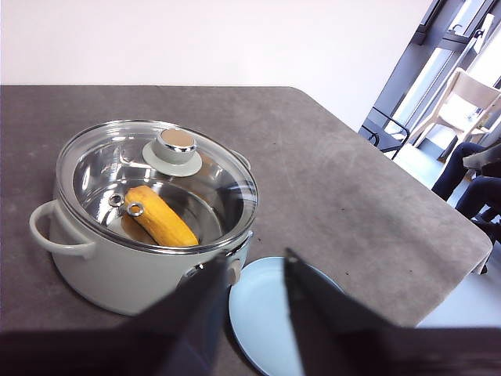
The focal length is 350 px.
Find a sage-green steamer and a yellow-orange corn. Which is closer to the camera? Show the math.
Sage-green steamer: pixel (118, 267), depth ≈ 36.2 cm
Yellow-orange corn: pixel (160, 217), depth ≈ 44.9 cm
Depths: 36.2 < 44.9
Closer to the camera: sage-green steamer
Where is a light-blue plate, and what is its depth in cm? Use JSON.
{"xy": [262, 314], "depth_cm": 48.5}
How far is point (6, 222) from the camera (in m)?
0.479
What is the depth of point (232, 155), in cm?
52.8
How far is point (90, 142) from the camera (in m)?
0.444
